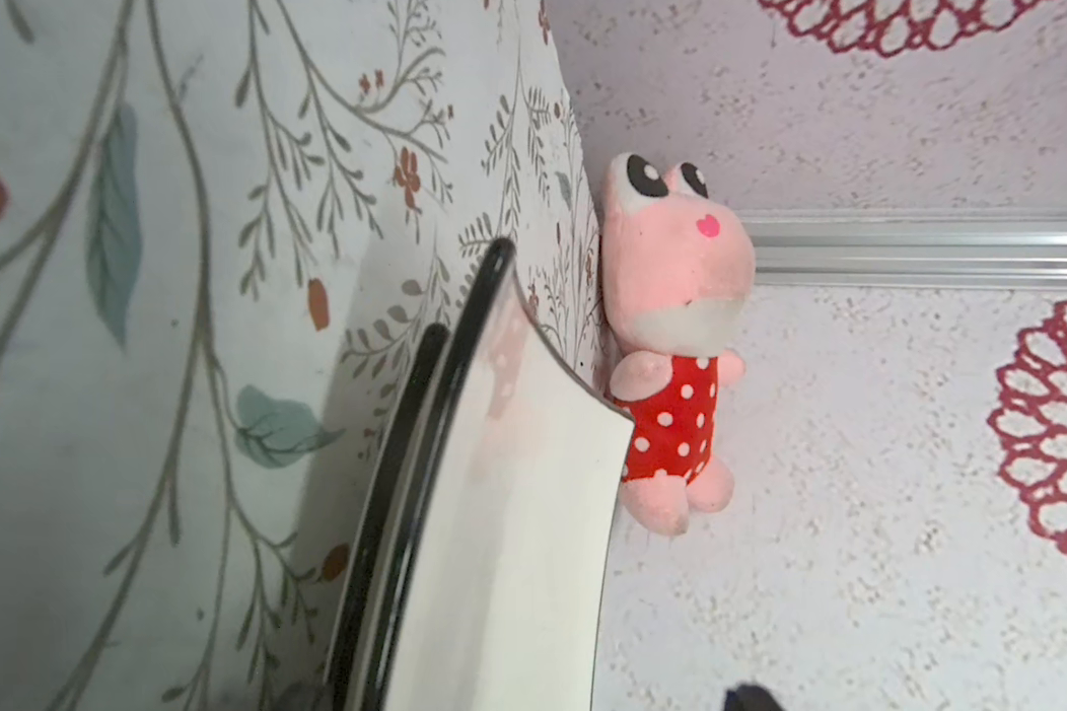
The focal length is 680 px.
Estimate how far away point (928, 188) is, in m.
0.45
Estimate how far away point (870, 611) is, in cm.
41.3
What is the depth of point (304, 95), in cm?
12.7
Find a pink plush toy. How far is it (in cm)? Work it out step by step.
Position in the image: (674, 239)
Edges: (678, 165), (678, 532)
Apparent size = 532 - 165 = 367 px
Real size: about 20.7 cm
Distance = focal length * real size / apparent size = 680 * 20.7 / 367 = 38.4 cm
